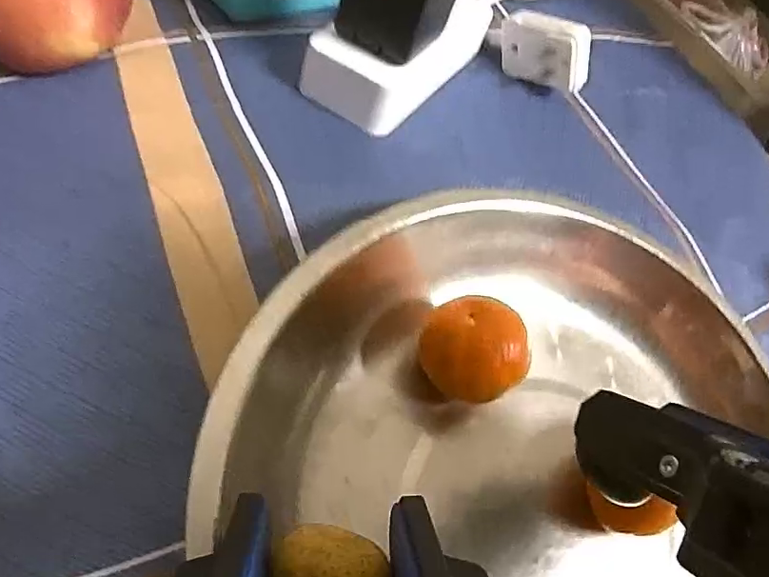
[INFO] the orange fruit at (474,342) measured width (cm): 4
